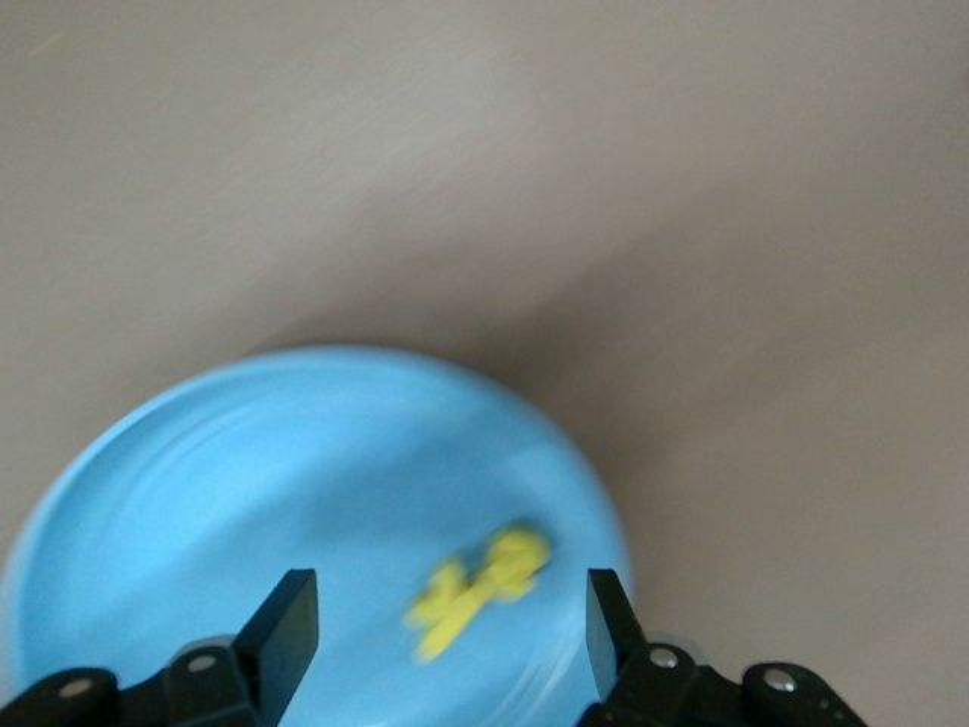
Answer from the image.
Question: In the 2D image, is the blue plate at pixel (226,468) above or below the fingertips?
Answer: Above

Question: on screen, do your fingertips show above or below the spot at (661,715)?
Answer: Above

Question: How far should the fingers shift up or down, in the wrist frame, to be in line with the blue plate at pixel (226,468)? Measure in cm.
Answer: Up 2.7 cm

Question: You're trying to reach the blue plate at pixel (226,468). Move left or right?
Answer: Left

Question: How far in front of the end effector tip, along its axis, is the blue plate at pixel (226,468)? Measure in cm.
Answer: 3.2 cm

